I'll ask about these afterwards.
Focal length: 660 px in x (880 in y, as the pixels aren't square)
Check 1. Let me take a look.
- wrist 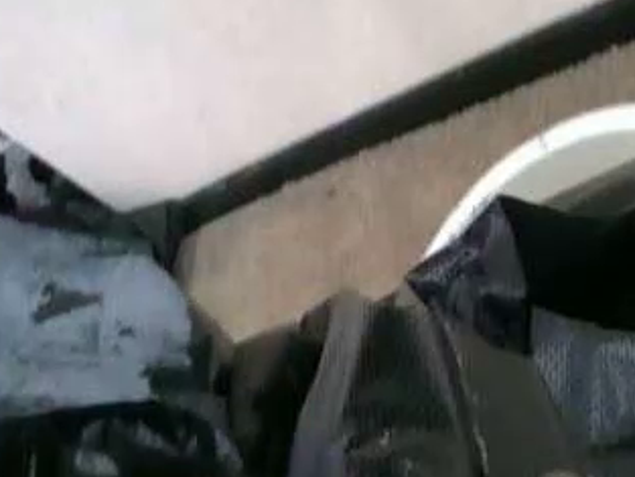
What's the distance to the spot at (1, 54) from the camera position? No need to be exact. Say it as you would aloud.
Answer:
Seventy-eight centimetres
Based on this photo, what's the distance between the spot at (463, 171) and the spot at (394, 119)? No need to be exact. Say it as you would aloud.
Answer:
Ten centimetres
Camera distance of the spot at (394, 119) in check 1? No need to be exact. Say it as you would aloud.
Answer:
Eighty centimetres
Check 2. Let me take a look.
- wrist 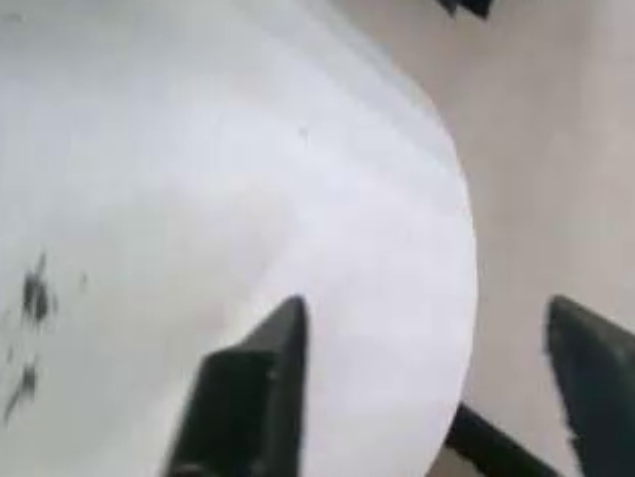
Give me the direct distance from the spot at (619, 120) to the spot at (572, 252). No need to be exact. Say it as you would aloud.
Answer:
Nine centimetres
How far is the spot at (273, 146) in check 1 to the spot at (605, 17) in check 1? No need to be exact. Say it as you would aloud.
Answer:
Forty-one centimetres
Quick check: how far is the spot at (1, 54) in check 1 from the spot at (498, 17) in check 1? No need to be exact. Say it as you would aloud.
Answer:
Fifty-five centimetres
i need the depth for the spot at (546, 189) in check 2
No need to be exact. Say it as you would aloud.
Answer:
Forty-six centimetres
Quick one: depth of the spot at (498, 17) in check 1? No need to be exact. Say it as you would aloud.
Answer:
Sixty-eight centimetres
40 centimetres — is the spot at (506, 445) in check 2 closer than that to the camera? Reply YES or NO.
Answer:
NO
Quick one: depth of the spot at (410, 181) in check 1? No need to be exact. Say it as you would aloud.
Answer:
Seventy-nine centimetres
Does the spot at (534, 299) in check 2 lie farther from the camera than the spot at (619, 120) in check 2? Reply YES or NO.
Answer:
YES
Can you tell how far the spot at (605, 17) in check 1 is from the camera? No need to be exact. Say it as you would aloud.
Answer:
Sixty-six centimetres
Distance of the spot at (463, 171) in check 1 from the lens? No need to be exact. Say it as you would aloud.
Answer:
Seventy-five centimetres
